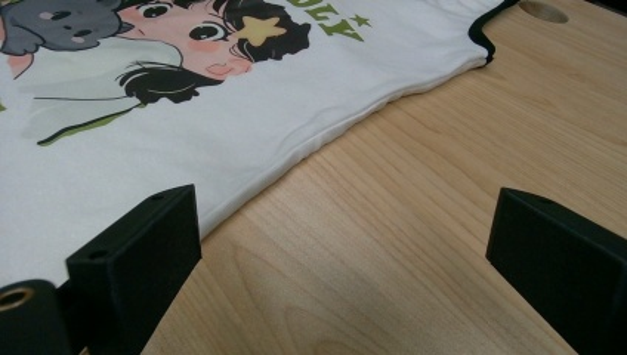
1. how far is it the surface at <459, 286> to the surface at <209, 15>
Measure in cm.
23 cm.
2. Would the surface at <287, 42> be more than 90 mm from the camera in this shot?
Yes.
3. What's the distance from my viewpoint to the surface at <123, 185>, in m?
0.13 m.
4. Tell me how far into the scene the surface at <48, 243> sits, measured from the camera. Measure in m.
0.11 m.
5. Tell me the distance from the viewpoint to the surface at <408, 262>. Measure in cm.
13 cm.
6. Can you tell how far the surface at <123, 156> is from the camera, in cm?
14 cm.
